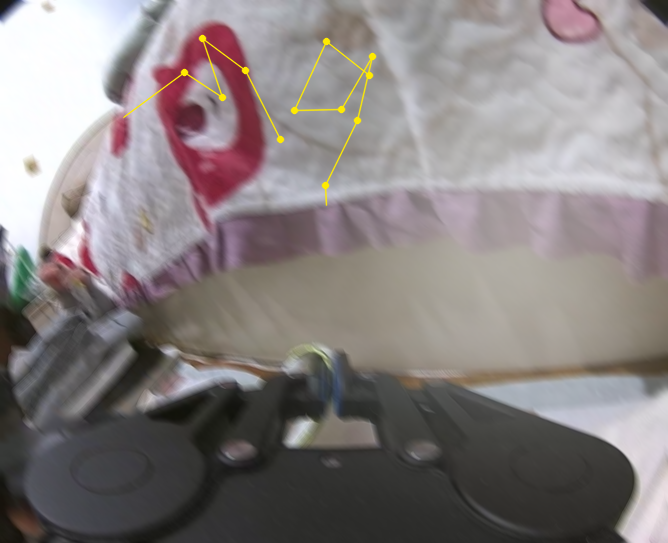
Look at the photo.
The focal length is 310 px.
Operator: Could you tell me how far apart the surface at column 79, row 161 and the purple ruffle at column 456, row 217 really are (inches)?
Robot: Approximately 70.6 inches.
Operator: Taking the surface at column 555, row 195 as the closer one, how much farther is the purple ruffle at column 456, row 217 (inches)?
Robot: Approximately 2.2 inches.
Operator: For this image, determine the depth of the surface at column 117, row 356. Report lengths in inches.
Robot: Approximately 21.3 inches.
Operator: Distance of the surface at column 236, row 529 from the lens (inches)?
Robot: Approximately 1.4 inches.
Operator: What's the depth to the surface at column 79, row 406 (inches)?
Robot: Approximately 17.2 inches.
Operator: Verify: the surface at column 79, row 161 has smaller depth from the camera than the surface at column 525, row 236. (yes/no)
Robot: No.
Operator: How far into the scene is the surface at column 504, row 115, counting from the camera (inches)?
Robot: Approximately 5.8 inches.
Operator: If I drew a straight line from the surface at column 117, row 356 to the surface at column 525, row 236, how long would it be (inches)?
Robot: Approximately 28.2 inches.
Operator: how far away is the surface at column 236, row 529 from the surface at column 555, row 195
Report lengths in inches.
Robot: Approximately 8.3 inches.
